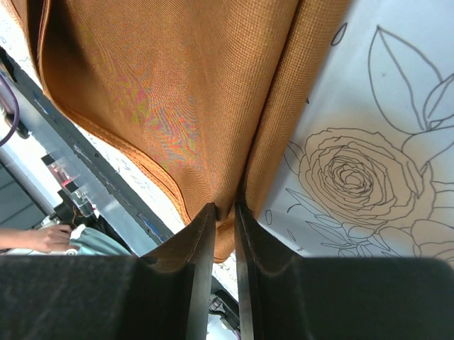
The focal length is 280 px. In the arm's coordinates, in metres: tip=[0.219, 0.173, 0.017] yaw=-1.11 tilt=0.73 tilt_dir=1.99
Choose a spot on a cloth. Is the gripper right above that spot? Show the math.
Cloth: pixel (196, 86)
Going straight down, the gripper lands at: (224, 208)
Gap right in the image ≈ -0.017 m
Gap up in the image ≈ 0.065 m
Image right, in the arm's axes = (cos(yaw), sin(yaw)) = (cos(-1.11), sin(-1.11)) = (0.445, -0.896)
Image up, in the arm's axes = (-sin(yaw), cos(yaw)) = (0.896, 0.445)
Move = gap right × image right + gap up × image up = -0.017 × (0.445, -0.896) + 0.065 × (0.896, 0.445) = (0.051, 0.044) m
Target = tip + move = (0.219, 0.173) + (0.051, 0.044) = (0.270, 0.217) m
Distance to move = √(0.051² + 0.044²) = 0.067 m
Lined up (within 0.02 m)? 0.067 ≥ 0.02, so no
